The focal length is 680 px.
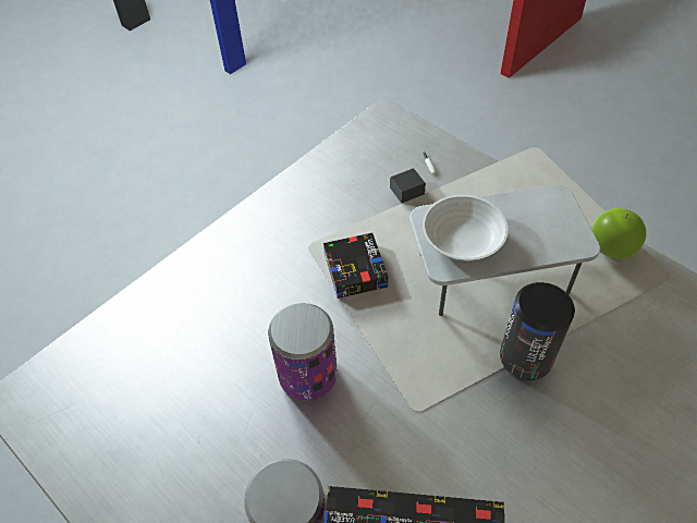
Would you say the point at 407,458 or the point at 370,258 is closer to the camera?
the point at 407,458

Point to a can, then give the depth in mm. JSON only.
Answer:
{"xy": [284, 494], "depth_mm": 724}

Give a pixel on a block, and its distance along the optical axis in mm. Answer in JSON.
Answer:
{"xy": [407, 185], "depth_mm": 1003}

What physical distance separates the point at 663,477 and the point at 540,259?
280mm

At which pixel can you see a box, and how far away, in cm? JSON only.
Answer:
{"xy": [355, 265], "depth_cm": 91.6}

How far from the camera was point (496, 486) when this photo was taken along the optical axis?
757 mm

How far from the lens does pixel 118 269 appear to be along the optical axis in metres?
1.981

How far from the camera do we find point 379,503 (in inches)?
26.37

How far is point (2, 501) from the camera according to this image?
157.8cm

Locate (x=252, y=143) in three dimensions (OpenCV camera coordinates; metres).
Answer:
(-0.326, -0.399, 2.289)

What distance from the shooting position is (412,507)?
66.7cm

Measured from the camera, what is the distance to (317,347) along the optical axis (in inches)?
29.36

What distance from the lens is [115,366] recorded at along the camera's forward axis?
0.864m

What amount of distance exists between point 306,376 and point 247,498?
145 mm

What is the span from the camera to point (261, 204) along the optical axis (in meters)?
1.025

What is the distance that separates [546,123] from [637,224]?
4.903ft

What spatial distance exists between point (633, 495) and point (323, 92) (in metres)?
1.945

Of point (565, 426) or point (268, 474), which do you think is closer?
point (268, 474)

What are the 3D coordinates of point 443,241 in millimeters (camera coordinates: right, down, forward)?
(119, -25, 848)

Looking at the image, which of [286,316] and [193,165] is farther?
[193,165]
